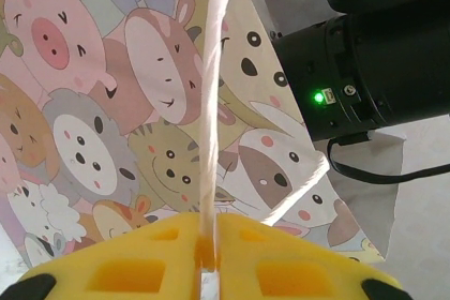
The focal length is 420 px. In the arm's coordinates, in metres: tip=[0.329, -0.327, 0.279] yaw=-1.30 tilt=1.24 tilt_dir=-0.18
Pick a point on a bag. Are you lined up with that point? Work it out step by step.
Bag: pixel (70, 94)
Spot straight below the gripper: left of the picture
Gap right in the picture ≈ 0.021 m
Gap up in the picture ≈ 0.083 m
Picture right, in the arm's axes = (cos(yaw), sin(yaw)) = (cos(-1.30), sin(-1.30)) = (0.267, -0.964)
Picture up, in the arm's axes = (-sin(yaw), cos(yaw)) = (0.964, 0.267)
Move = gap right × picture right + gap up × picture up = 0.021 × (0.267, -0.964) + 0.083 × (0.964, 0.267) = (0.086, 0.002) m
Target = tip + move = (0.329, -0.327) + (0.086, 0.002) = (0.415, -0.325) m
Distance to move = √(0.086² + 0.002²) = 0.086 m
Lined up (within 0.02 m)? 0.086 ≥ 0.02, so no
